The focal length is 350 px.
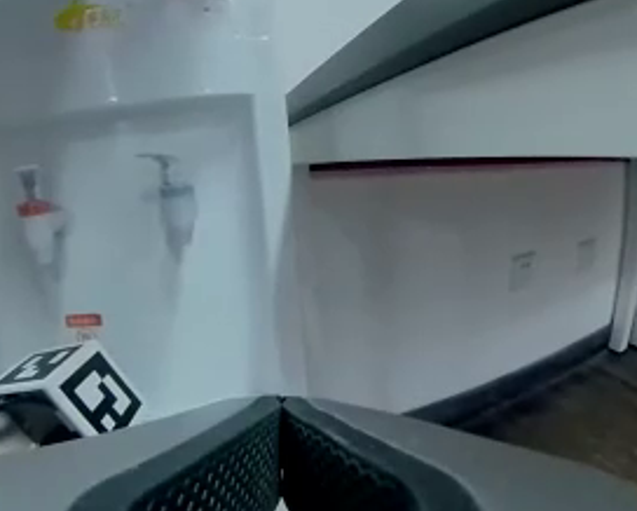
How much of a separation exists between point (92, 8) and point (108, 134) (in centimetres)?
9.5

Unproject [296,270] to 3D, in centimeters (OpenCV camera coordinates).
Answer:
(-2.0, 1.4, 31.7)

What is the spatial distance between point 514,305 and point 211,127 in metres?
0.801

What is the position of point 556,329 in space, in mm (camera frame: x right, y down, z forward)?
(636, 208, 872)

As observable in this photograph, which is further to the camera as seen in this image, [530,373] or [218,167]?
[530,373]

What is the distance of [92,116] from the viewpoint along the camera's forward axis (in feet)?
0.711

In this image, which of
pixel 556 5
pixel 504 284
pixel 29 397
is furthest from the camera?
pixel 504 284

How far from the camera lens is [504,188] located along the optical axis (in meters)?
0.705

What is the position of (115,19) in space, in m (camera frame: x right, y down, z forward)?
(-0.143, -0.166, 0.194)

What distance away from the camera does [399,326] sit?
2.336ft

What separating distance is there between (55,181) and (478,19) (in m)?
0.295

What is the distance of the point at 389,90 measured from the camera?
0.202m

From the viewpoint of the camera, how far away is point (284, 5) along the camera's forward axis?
0.505m

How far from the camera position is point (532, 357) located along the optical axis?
874mm

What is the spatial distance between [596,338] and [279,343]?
103.8 centimetres

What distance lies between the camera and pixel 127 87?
215 mm

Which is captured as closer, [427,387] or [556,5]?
[556,5]

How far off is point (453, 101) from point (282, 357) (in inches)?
10.31

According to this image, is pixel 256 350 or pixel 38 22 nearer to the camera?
pixel 38 22

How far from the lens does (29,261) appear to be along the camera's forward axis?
9.60 inches

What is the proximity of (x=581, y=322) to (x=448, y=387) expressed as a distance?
46.2 cm

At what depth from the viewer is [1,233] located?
0.222m

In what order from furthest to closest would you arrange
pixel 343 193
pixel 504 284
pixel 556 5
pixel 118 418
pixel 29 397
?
pixel 504 284
pixel 343 193
pixel 118 418
pixel 29 397
pixel 556 5
